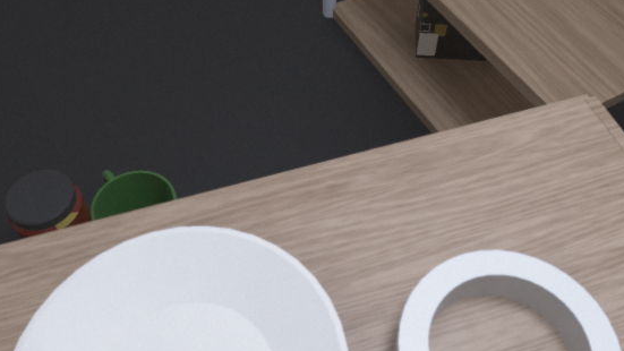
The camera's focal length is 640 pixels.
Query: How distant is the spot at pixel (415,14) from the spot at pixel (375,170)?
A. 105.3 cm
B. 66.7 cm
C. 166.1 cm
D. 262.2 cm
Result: B.
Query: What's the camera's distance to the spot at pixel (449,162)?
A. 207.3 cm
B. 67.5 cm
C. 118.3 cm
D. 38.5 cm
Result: D.
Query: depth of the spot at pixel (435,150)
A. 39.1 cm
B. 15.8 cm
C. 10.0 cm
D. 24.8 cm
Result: A.
